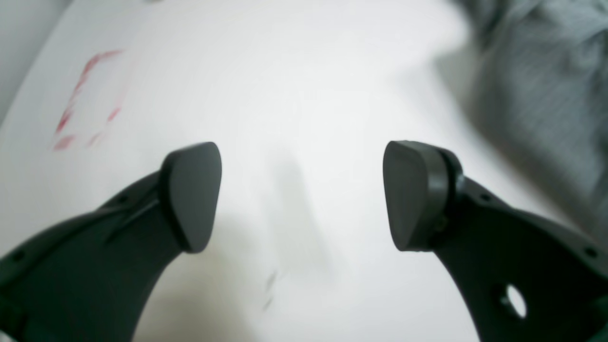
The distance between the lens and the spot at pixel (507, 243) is six centimetres.
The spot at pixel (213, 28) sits thirty-nine centimetres from the camera.
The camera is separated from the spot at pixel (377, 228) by twenty-one centimetres.
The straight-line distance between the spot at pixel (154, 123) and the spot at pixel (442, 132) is thirty-two centimetres.
